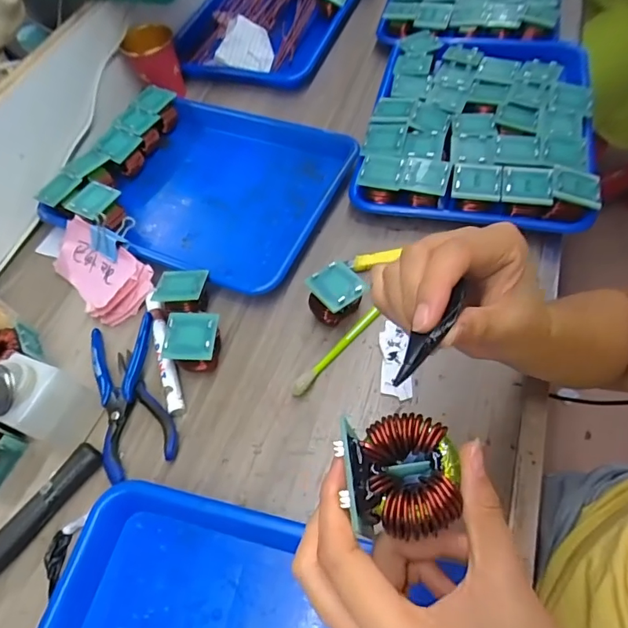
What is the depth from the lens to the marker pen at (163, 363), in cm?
44.0
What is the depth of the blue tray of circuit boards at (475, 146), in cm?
53.9
